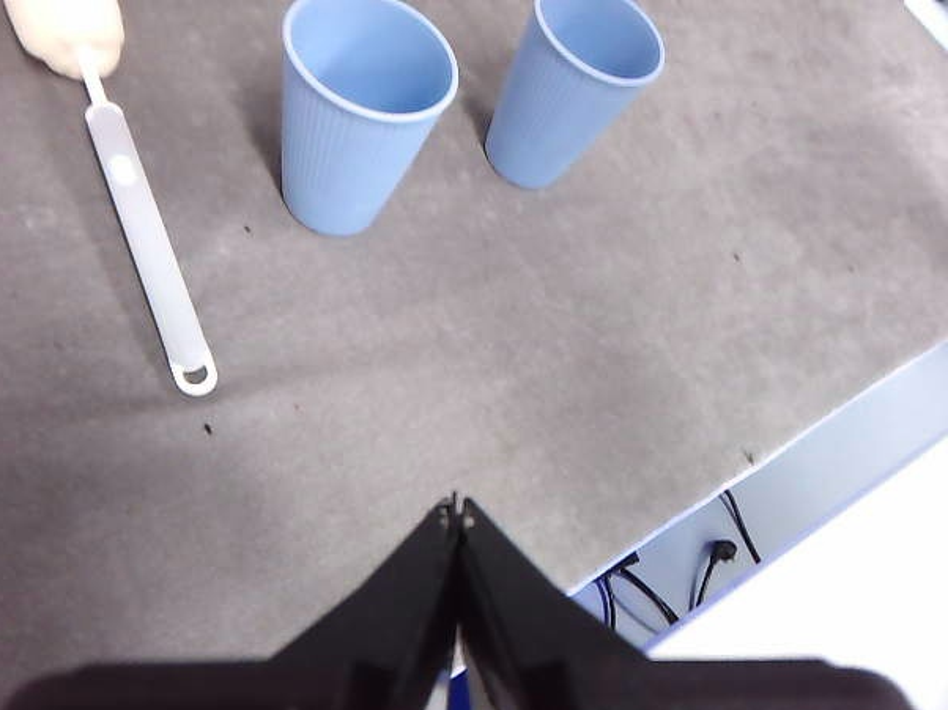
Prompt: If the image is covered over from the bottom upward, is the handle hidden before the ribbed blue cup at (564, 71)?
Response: yes

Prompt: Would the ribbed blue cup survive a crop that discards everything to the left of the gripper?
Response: yes

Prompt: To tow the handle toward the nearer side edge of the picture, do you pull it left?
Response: yes

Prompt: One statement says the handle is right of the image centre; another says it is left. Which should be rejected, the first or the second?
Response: the first

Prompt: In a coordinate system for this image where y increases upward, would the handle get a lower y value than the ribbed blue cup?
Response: yes

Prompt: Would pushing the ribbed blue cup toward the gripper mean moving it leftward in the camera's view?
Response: yes

